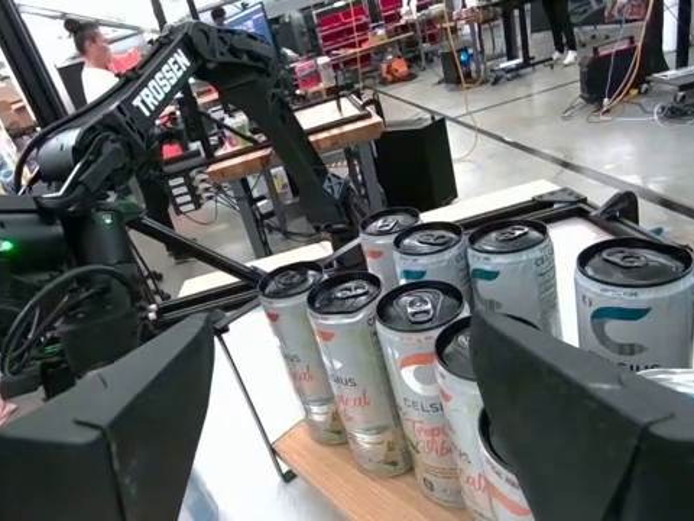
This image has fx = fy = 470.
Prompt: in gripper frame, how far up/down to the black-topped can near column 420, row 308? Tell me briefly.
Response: Move 72 mm down.

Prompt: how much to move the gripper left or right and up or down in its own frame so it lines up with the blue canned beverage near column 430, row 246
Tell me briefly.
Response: Move the gripper 87 mm right and 58 mm down.

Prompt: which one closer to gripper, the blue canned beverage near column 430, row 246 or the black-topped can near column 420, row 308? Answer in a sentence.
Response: Of the blue canned beverage near column 430, row 246 and the black-topped can near column 420, row 308, the one closer to the gripper's fingertips is the black-topped can.

